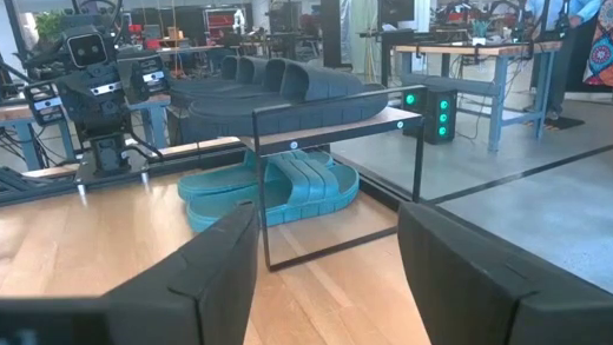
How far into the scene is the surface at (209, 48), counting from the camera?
Looks like 400.7cm.
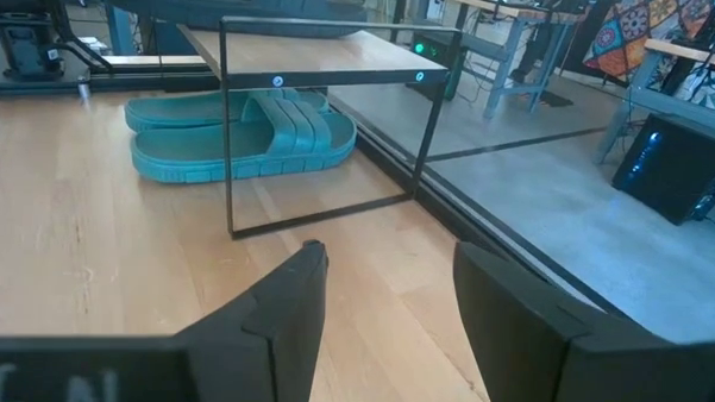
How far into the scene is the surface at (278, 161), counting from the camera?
Looks like 42.9cm.
